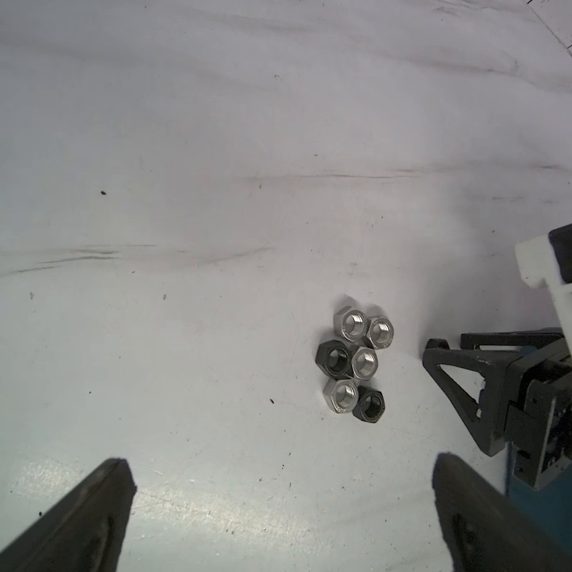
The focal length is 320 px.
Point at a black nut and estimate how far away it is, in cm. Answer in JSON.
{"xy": [334, 356], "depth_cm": 24.9}
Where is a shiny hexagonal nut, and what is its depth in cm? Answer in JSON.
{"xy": [350, 322], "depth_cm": 25.5}
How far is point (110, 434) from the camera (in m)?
0.195
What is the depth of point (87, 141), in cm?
19.2
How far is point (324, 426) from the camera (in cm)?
24.7
